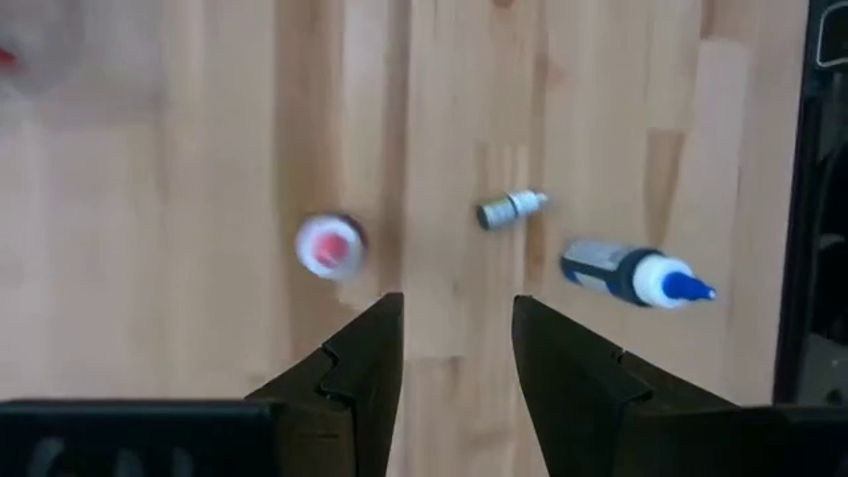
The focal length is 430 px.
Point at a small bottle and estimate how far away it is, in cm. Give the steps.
Location: (631, 272)
Endpoints: (634, 303), (642, 248)
Size in the image = sqrt((642 - 634)**2 + (303 - 248)**2) = 56 px
Real size ~ 3.3 cm
Depth = focal length * real size / size in the image = 430 * 3.3 / 56 = 25.3 cm
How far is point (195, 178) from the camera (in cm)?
27.3
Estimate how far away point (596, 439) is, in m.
0.07
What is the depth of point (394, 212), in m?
0.30
